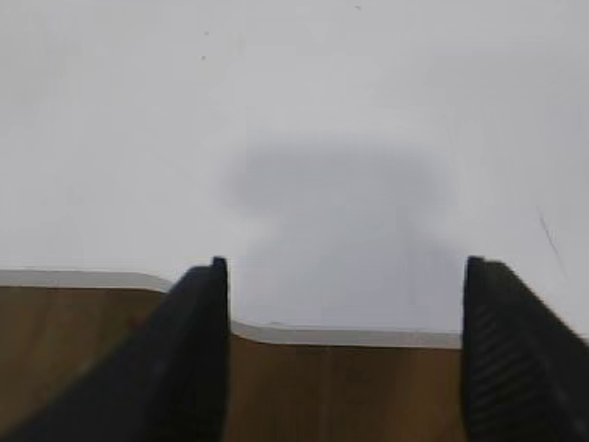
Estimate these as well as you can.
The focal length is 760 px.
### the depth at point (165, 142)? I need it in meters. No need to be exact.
About 0.40 m from the camera.

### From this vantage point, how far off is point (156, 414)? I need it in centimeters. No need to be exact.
8 cm.

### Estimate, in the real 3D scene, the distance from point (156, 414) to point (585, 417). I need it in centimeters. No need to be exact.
Just about 4 cm.

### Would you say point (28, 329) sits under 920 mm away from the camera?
No.

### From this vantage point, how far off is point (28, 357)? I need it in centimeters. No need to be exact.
About 128 cm from the camera.

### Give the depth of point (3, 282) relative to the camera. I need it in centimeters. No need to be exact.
The camera is 38 cm from point (3, 282).

